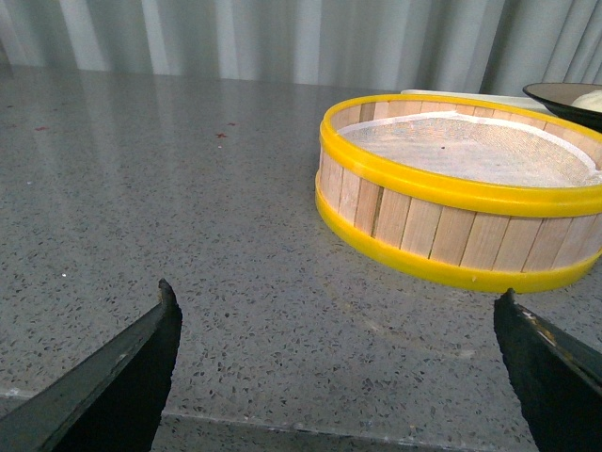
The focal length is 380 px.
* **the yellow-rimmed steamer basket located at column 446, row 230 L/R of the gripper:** right
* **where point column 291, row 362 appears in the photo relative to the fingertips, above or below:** below
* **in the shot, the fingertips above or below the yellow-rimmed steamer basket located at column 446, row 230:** below
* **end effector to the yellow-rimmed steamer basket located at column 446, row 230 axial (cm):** 10.7
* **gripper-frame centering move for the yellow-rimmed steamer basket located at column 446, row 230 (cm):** 7.4 right, 3.7 down
